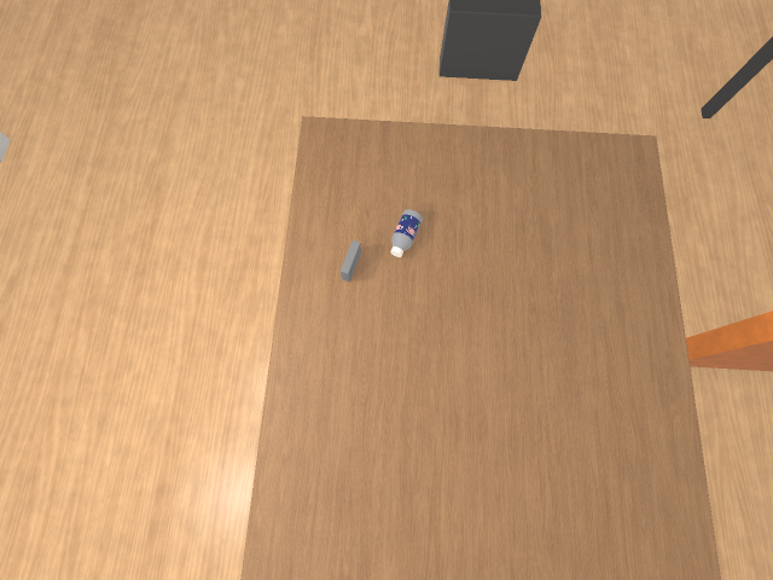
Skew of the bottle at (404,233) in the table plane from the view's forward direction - 20°
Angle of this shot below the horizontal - 72°
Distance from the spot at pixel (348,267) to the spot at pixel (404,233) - 16.4 centimeters
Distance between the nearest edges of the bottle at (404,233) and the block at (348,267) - 7.5 centimeters
